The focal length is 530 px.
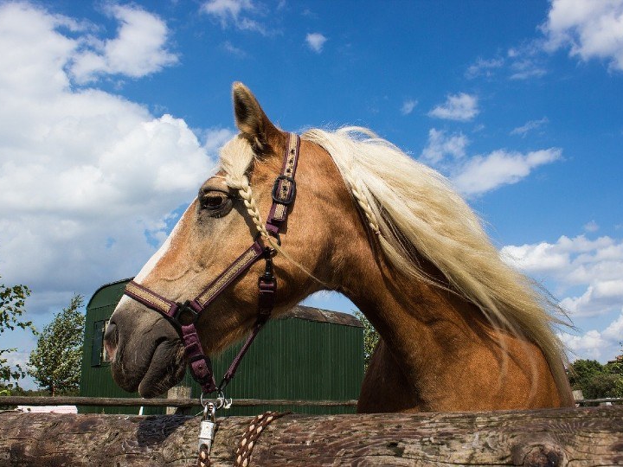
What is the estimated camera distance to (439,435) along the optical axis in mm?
1369

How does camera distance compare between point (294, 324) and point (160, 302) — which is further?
point (294, 324)

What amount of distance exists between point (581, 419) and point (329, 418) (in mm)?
727

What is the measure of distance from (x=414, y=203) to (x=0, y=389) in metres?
8.04

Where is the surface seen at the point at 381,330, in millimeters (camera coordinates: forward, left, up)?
(2590, -337, -471)

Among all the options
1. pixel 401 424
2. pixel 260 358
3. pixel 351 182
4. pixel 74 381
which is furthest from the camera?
pixel 74 381

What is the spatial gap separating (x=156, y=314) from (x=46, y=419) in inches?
40.5

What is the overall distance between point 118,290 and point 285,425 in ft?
44.3

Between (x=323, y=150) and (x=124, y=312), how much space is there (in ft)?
4.03

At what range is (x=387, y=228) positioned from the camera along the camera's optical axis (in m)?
2.52

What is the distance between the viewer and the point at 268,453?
5.40 feet

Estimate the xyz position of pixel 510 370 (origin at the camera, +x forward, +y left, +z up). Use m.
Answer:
(2.53, -0.94, -0.65)

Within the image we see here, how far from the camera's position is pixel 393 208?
2.53 m

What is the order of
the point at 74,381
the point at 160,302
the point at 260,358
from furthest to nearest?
1. the point at 74,381
2. the point at 260,358
3. the point at 160,302

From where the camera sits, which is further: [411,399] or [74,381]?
[74,381]

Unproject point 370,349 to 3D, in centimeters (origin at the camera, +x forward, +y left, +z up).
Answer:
(2970, -329, -646)

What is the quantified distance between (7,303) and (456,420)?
8.57 meters

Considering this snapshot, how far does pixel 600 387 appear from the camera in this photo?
4017 centimetres

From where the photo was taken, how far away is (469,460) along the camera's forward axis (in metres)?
1.30

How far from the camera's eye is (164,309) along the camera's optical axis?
7.02 feet

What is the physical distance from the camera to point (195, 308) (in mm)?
2192

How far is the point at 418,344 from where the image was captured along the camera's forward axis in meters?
2.50

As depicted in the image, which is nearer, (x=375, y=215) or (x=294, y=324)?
(x=375, y=215)
